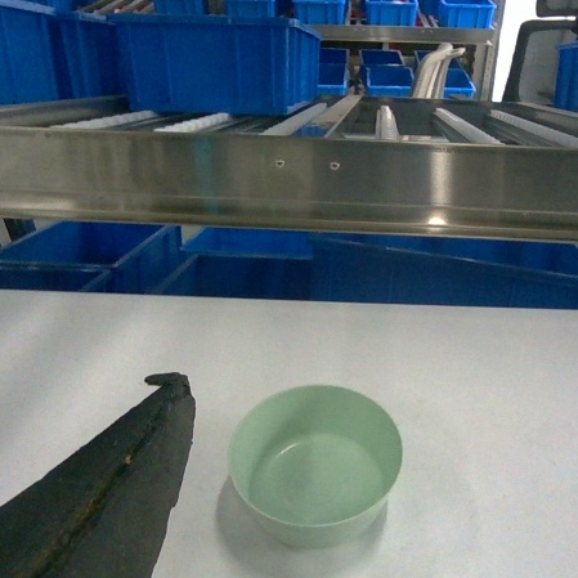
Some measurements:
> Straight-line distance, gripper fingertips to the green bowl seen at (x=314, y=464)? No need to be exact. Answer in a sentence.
The straight-line distance between the gripper tips and the green bowl seen at (x=314, y=464) is 0.32 m.
